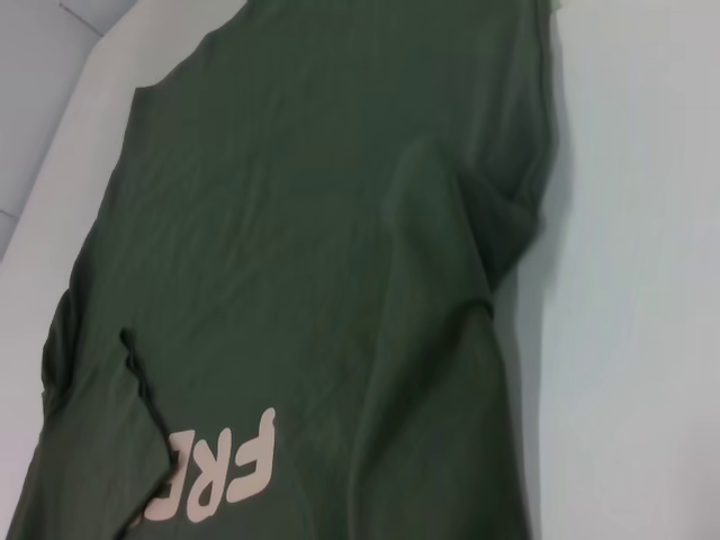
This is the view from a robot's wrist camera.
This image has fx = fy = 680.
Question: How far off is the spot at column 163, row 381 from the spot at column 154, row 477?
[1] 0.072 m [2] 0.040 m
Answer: [1]

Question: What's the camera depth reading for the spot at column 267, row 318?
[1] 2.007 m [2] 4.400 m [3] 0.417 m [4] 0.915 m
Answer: [3]

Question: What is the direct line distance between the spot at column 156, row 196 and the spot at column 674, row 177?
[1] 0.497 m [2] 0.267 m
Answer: [1]

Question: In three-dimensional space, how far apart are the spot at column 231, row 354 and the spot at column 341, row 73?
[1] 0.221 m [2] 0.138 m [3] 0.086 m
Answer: [1]

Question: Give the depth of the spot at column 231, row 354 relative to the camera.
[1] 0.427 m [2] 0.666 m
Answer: [1]

